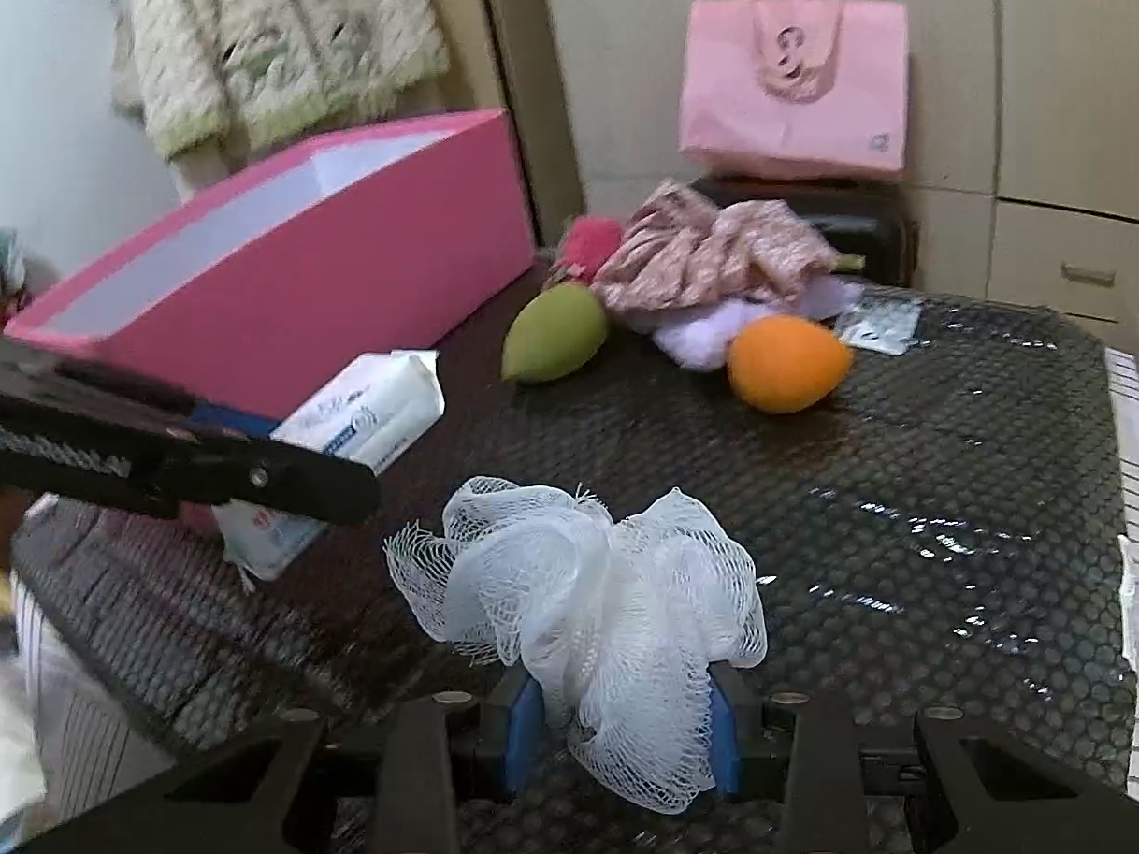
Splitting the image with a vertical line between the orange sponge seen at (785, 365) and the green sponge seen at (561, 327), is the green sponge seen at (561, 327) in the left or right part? left
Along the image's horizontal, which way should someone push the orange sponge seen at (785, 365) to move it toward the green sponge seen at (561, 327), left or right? left
